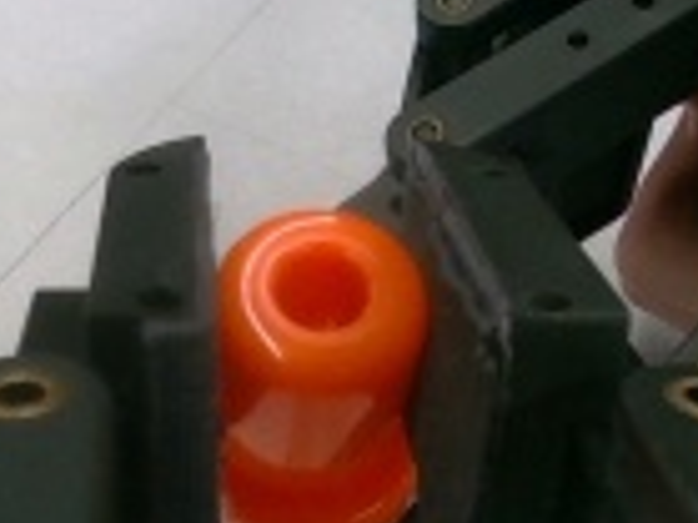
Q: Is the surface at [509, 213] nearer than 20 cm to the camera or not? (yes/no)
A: Yes.
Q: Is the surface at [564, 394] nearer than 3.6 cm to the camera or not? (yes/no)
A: No.
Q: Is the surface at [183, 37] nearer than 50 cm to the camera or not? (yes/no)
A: Yes.
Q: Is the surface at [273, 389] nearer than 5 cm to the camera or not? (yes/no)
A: No.
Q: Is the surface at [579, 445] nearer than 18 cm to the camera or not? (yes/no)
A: Yes.
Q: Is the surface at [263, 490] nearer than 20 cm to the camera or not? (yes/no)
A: Yes.
